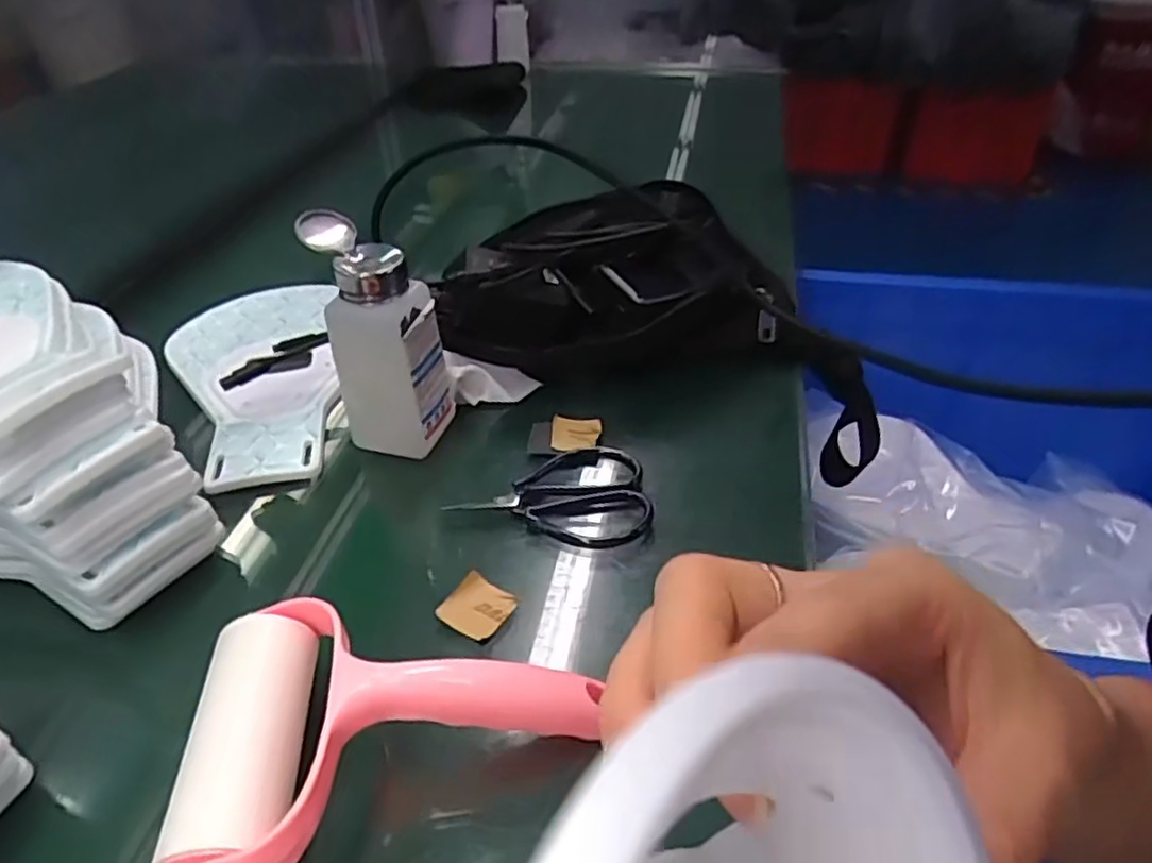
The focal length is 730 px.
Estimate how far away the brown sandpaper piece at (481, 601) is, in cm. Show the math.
Endpoints: (496, 586), (456, 632)
Actual size ≈ 3.1 cm
Size in pixels = √((496 - 456)² + (632 - 586)²) = 61 px
Depth = focal length × actual size / size in pixels = 730 × 3.1 / 61 = 37.1 cm
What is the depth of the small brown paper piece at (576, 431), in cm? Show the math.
Endpoints: (551, 433), (602, 433)
Actual size ≈ 3.4 cm
Size in pixels = 602 - 551 = 51 px
Depth = focal length × actual size / size in pixels = 730 × 3.4 / 51 = 48.7 cm
